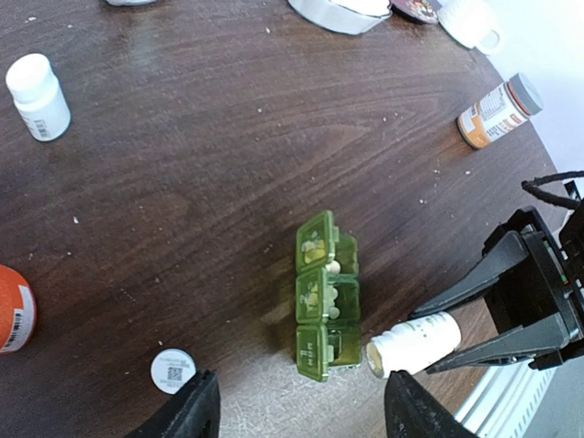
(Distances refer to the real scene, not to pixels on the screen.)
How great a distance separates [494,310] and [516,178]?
0.30 meters

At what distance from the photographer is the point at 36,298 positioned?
136 millimetres

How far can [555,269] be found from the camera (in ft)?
0.44

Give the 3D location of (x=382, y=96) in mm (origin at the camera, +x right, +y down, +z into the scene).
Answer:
(88, -141, 301)

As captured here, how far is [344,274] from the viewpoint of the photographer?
0.20m

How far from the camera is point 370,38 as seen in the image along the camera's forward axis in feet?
1.10

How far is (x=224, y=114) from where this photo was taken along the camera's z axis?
222mm

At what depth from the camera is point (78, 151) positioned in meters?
0.17

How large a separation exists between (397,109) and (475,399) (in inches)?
12.17

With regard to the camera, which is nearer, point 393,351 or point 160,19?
point 393,351

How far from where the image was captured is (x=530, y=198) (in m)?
0.38

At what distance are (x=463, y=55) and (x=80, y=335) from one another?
0.65 meters

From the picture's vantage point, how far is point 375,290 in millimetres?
226

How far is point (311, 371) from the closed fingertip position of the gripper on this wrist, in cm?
5.2

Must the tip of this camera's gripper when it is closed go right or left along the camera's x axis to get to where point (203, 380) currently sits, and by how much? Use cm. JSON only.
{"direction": "left", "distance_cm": 3.2}

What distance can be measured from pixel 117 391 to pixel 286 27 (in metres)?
0.35

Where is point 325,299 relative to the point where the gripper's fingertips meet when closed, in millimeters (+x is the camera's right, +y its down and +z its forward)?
(11, -19, 49)

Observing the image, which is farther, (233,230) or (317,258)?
(233,230)

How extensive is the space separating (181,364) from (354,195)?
0.18m

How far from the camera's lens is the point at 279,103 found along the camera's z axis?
0.24m

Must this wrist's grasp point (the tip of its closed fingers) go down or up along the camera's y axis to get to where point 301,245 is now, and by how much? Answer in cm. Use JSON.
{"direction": "up", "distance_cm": 4.2}

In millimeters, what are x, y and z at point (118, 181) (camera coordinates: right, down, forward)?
(-120, -31, 177)

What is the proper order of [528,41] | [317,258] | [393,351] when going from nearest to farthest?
[393,351]
[317,258]
[528,41]

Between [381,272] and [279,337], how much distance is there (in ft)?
0.31

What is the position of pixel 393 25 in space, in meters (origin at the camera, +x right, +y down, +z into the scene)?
(0.139, -0.302, 0.376)

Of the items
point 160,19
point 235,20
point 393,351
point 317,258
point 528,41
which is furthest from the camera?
point 528,41

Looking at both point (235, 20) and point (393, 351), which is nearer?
point (393, 351)
